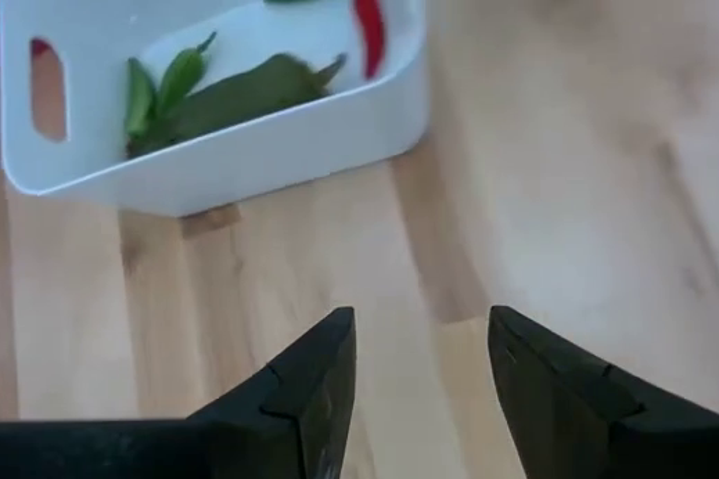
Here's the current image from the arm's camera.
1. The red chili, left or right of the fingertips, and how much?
Left 1.3 cm
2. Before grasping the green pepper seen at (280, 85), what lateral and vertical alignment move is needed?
Left 6.1 cm and up 5.6 cm
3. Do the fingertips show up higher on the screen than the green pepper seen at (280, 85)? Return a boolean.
False
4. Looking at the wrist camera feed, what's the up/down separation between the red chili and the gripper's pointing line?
Up 8.1 cm
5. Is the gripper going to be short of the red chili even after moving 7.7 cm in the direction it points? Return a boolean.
True
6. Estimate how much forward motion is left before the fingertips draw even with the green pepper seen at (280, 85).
14.7 cm
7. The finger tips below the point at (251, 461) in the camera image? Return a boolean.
False
